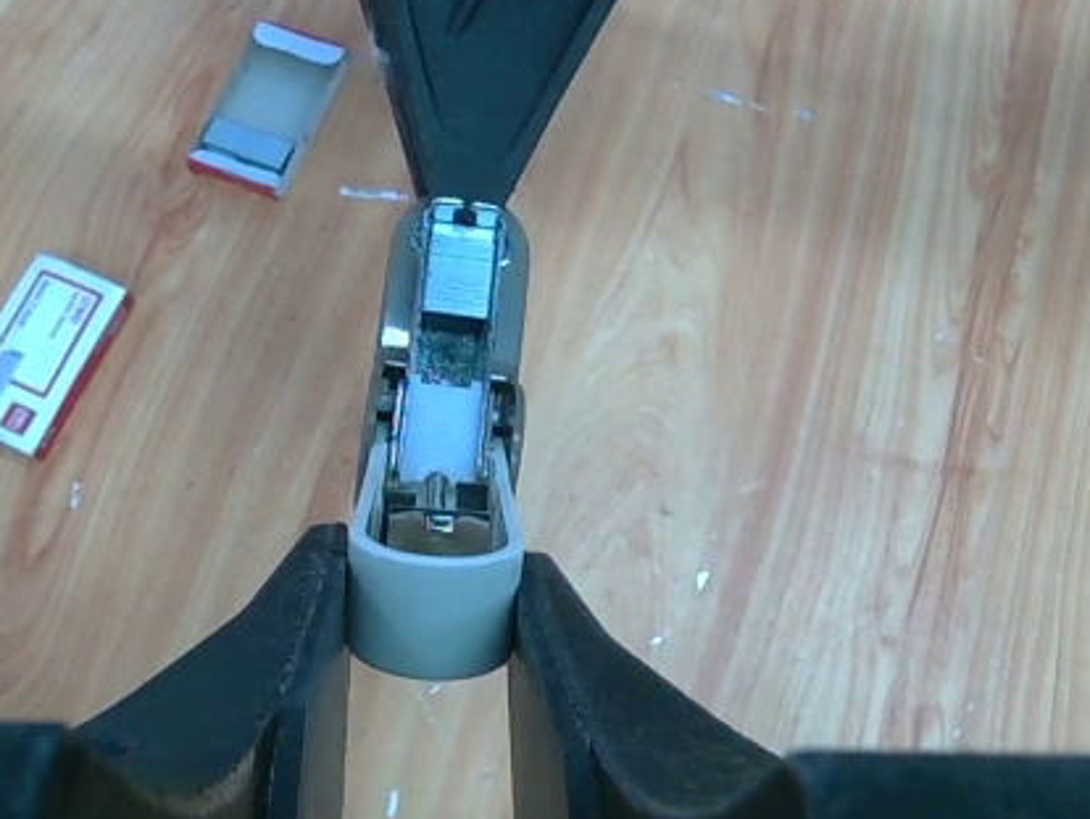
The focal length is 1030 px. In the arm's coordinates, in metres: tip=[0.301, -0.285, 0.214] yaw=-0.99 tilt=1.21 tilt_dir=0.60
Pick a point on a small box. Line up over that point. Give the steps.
Small box: at (27, 375)
Spot straight below the gripper: (435, 572)
Offset right in the picture ≈ -0.158 m
Offset up in the picture ≈ 0.106 m
Picture right, in the arm's axes = (cos(yaw), sin(yaw)) = (cos(-0.99), sin(-0.99)) = (0.549, -0.836)
Picture up, in the arm's axes = (-sin(yaw), cos(yaw)) = (0.836, 0.549)
Move = offset right × picture right + offset up × picture up = -0.158 × (0.549, -0.836) + 0.106 × (0.836, 0.549) = (0.002, 0.190) m
Target = tip + move = (0.301, -0.285) + (0.002, 0.190) = (0.303, -0.095) m
Distance to move = √(0.002² + 0.190²) = 0.190 m
Lined up before the move (within 0.02 m)? 0.190 ≥ 0.02, so no
